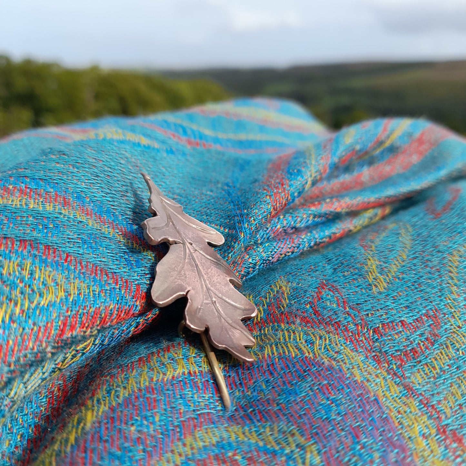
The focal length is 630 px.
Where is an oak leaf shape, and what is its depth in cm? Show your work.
Pixel: (197, 275)
Opposite edges: (142, 173), (246, 361)
Size in the image = sqrt((246 - 142)^2 + (361 - 173)^2) = 215 px
Physical size ≈ 5.7 cm
Distance = focal length * physical size / size in the image = 630 * 5.7 / 215 = 16.7 cm
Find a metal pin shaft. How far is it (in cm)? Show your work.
Pixel: (212, 366)
Opposite edges: (183, 320), (231, 403)
Size in the image = sqrt((231 - 183)^2 + (403 - 320)^2) = 96 px
Physical size ≈ 2.4 cm
Distance = focal length * physical size / size in the image = 630 * 2.4 / 96 = 15.8 cm
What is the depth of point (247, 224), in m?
0.186
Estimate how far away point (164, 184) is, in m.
0.199
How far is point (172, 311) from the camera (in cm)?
17.5
